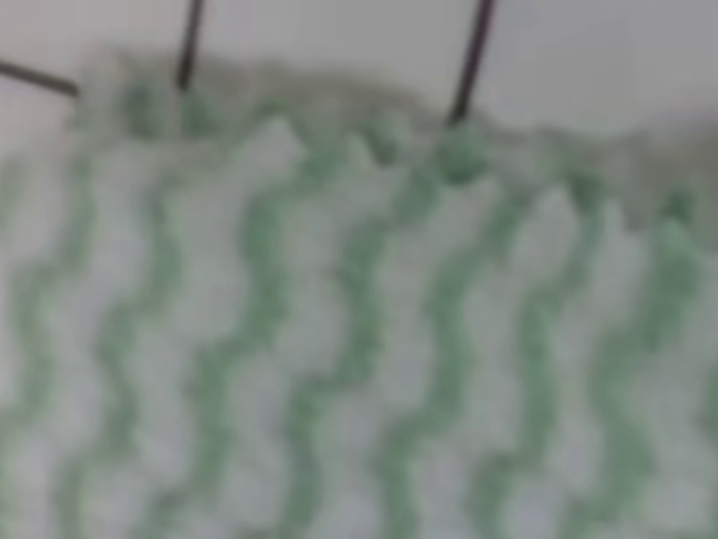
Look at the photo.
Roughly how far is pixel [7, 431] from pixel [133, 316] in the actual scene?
2.7 cm
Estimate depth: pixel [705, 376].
15.6 cm
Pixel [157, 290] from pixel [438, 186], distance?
4.1 cm
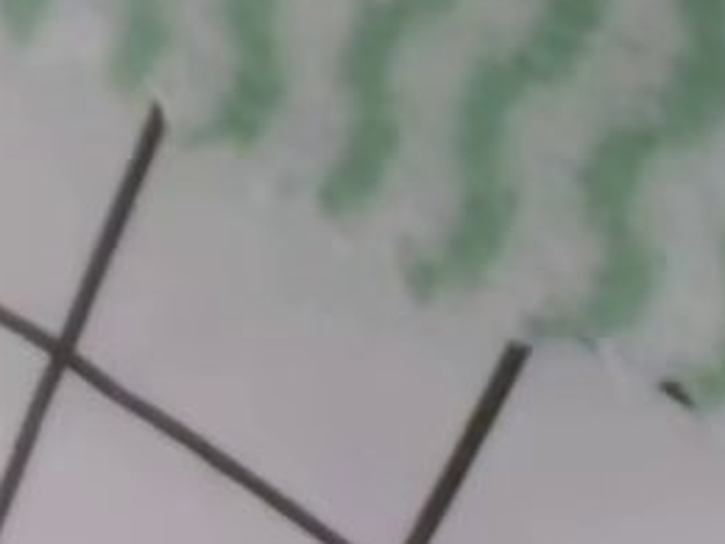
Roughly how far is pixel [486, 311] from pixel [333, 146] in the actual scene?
2.2 cm
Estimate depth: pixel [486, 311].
16.5 cm
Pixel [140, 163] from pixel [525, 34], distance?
4.9 cm
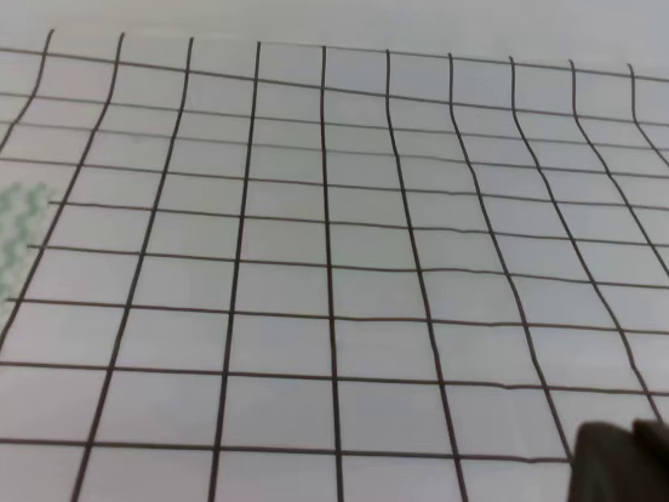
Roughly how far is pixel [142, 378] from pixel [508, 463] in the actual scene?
14.9 cm
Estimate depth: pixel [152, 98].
47.2 cm
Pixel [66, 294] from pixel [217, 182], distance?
11.7 cm
